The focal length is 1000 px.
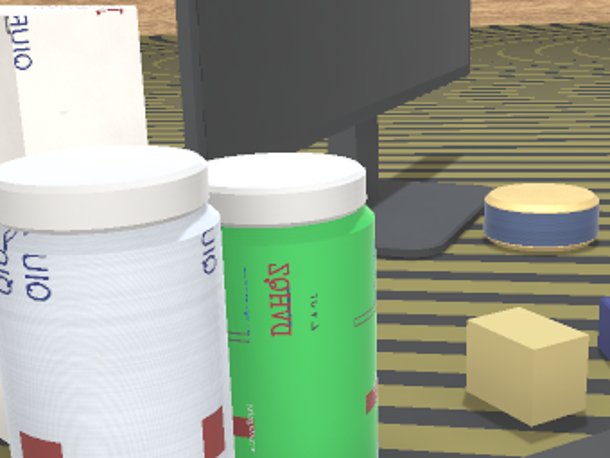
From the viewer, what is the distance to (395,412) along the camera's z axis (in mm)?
481

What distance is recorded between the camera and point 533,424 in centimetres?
46.2

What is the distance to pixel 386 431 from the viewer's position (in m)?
0.461

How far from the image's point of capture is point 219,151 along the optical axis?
57.7cm

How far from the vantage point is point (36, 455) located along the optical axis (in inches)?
12.43

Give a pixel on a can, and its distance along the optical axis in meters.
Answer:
[540, 216], 0.728 meters

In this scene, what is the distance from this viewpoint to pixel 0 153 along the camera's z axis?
1.322 feet

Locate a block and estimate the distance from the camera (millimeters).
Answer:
(526, 365), 458 millimeters
